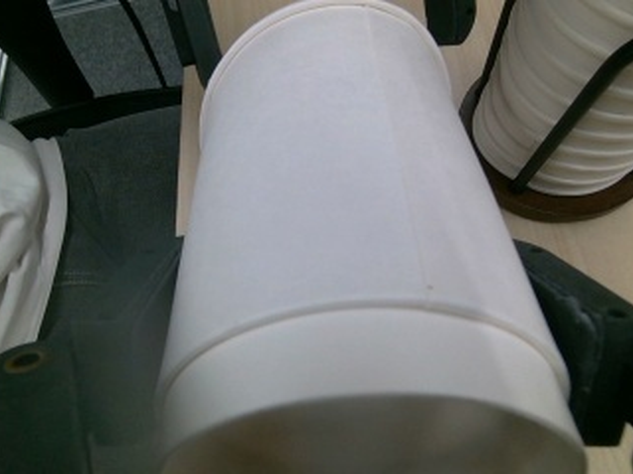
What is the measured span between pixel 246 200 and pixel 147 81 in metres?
1.22

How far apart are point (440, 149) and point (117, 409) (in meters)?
0.07

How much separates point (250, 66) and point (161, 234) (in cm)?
29.5

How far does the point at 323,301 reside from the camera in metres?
0.05

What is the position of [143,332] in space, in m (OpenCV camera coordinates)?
(-0.028, 0.015, 0.068)

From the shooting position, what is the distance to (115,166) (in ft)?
1.21

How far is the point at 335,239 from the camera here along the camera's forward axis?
6.0 centimetres

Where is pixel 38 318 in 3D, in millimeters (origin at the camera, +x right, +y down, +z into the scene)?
(-203, 60, 304)

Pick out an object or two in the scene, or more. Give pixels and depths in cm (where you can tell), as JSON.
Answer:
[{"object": "black wire holder", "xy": [596, 87]}, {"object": "cup", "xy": [345, 257], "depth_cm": 5.8}]

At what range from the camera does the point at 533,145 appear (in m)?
0.21

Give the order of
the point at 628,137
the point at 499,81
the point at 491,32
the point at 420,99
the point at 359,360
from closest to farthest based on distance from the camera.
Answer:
the point at 359,360 < the point at 420,99 < the point at 628,137 < the point at 499,81 < the point at 491,32

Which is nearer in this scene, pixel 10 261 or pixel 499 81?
pixel 499 81

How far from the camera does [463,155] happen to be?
8.2 cm

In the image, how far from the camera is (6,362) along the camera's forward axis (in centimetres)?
6.0

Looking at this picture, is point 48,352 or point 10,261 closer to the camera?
point 48,352

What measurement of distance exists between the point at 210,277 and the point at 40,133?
540 millimetres

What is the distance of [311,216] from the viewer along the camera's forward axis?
6.4 cm

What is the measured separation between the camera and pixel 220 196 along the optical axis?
0.07m
